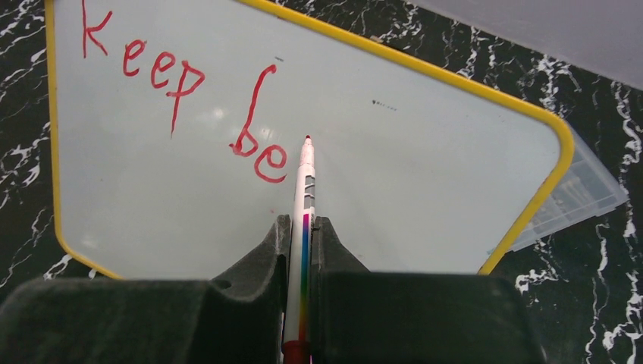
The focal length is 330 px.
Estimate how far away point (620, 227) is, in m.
0.436
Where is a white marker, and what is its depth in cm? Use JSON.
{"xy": [306, 163], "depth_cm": 17.7}
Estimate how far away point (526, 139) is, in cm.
18.2
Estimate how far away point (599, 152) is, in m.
0.492
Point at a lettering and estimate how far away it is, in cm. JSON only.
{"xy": [88, 29], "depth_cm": 22.7}
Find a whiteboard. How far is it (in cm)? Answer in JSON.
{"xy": [443, 161], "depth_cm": 19.8}
